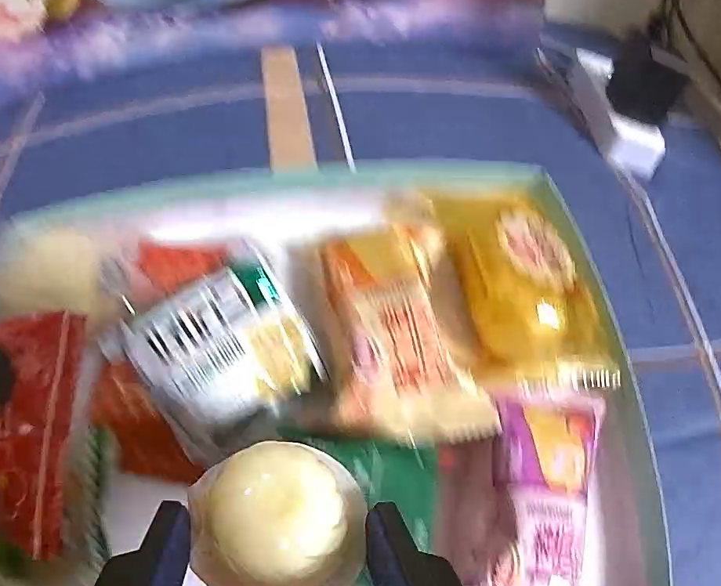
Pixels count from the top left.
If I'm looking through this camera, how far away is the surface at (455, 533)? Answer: Approx. 6 in.
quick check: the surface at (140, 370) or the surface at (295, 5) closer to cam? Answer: The surface at (140, 370).
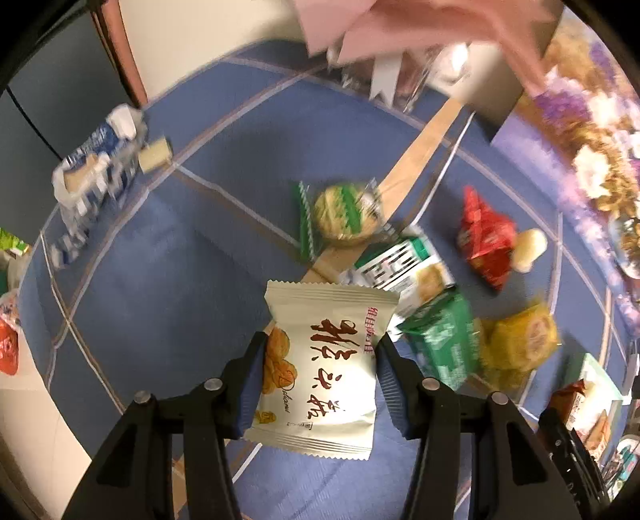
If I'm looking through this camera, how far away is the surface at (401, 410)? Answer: Approx. 3 in.
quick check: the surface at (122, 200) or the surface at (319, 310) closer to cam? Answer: The surface at (319, 310).
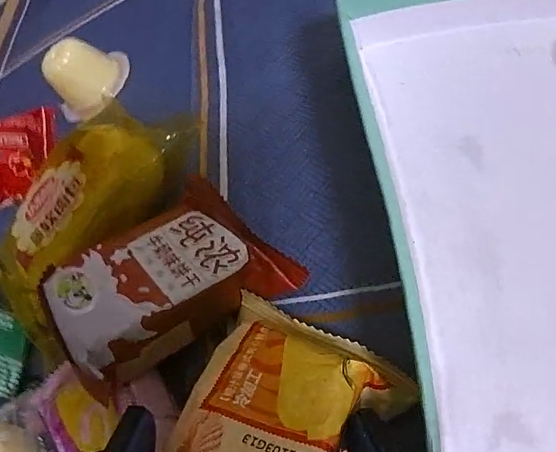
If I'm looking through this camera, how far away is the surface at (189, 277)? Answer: Approx. 5 in.
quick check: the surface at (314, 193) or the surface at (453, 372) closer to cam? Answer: The surface at (453, 372).
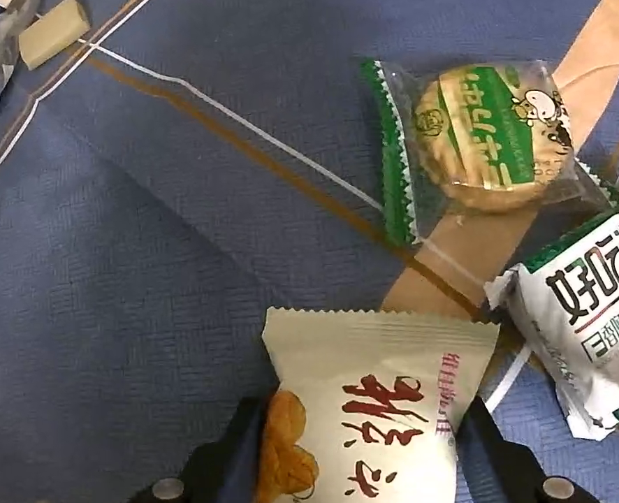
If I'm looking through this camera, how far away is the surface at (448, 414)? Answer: Approx. 4 in.
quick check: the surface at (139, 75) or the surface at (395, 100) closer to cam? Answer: The surface at (395, 100).
